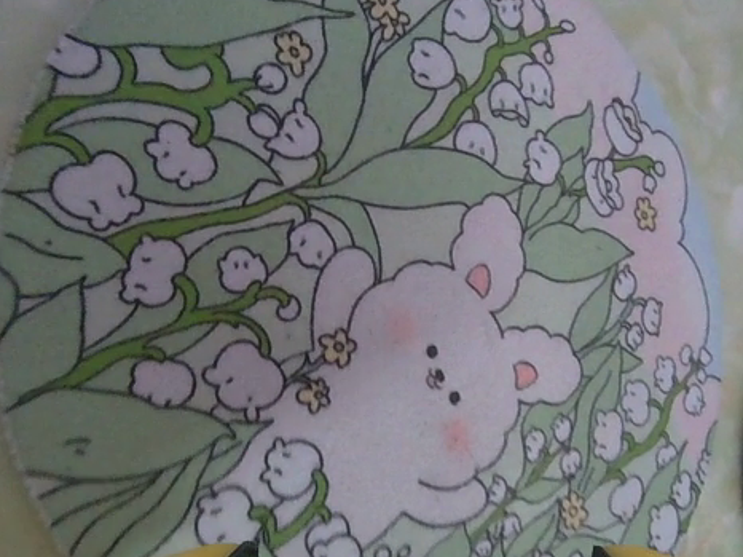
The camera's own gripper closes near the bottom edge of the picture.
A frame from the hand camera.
Is the separation between the flowered coaster @ (367,323) and the tool tip below 0.07 metres?
Yep
